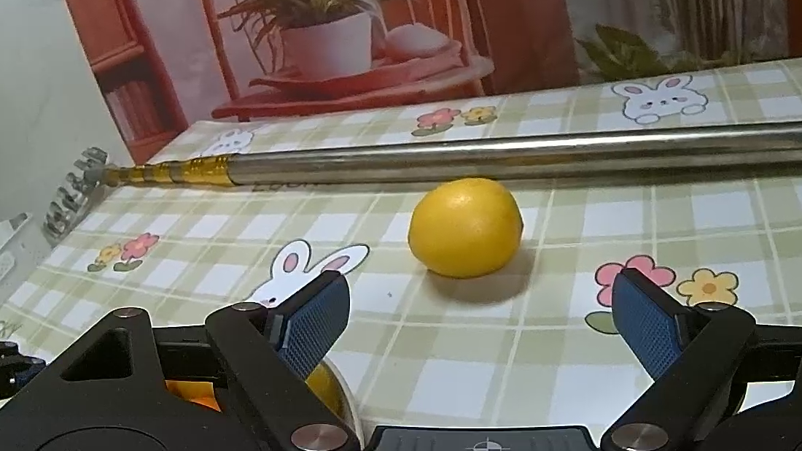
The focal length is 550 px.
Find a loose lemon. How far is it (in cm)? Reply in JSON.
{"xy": [466, 226], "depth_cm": 27.8}
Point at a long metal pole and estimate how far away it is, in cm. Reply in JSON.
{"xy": [579, 151], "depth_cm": 34.8}
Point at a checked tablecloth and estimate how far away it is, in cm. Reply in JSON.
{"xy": [797, 267], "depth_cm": 23.9}
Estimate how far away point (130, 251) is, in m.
0.41
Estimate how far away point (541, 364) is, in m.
0.24
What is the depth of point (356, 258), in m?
0.34
